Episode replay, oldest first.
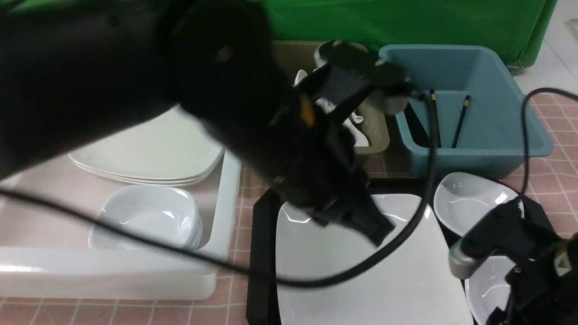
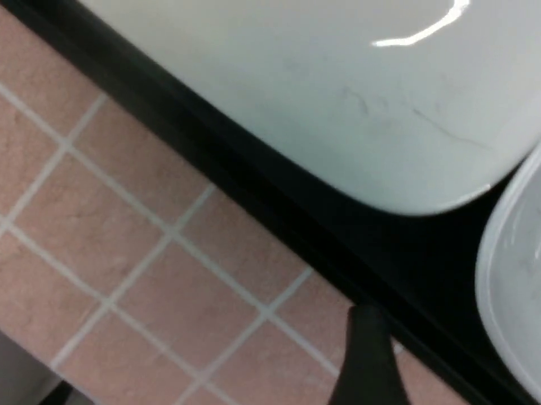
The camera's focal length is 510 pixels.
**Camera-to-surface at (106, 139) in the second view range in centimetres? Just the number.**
18.5

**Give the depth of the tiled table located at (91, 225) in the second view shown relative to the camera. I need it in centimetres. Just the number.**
19.3

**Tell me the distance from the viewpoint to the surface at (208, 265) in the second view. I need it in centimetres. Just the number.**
19.4

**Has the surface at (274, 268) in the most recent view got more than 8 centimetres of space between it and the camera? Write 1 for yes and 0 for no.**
1

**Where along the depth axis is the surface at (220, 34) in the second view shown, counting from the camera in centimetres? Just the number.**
16.2

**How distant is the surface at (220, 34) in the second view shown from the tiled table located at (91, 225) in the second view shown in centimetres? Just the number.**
8.5

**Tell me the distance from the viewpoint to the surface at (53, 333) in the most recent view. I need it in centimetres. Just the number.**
20.5

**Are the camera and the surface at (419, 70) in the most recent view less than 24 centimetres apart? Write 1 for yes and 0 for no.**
1

